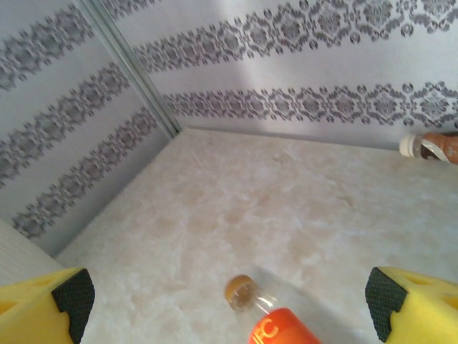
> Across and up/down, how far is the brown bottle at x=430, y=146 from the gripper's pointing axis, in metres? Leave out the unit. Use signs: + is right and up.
0.268, -0.055
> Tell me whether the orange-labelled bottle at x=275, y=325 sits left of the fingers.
no
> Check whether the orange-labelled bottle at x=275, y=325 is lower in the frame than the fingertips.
yes
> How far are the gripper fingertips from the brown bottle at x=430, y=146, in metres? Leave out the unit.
0.392
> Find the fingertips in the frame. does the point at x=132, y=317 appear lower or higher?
lower
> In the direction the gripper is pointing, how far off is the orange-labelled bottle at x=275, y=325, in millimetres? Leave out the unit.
111
